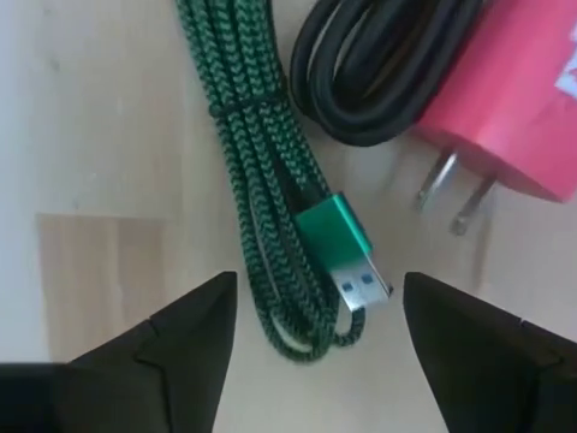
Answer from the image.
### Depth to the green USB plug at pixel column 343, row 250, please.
approximately 9.6 centimeters

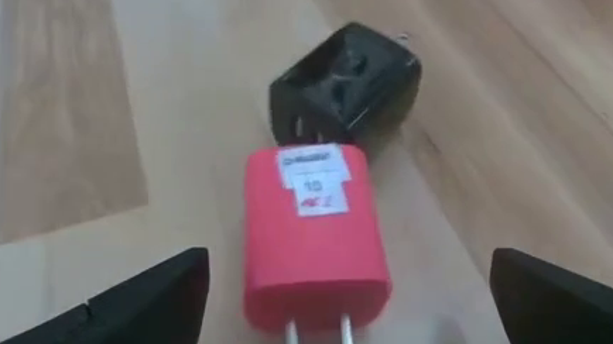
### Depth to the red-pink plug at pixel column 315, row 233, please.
approximately 10.3 centimeters

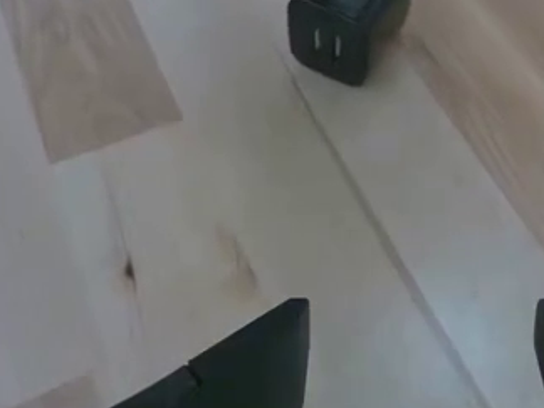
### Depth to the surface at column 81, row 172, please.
approximately 19.7 centimeters

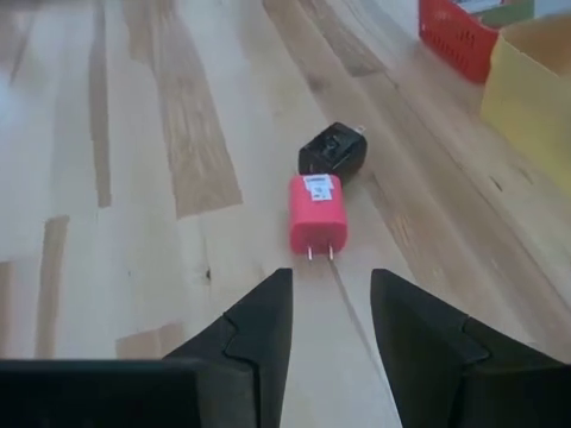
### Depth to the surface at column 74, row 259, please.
approximately 25.0 centimeters

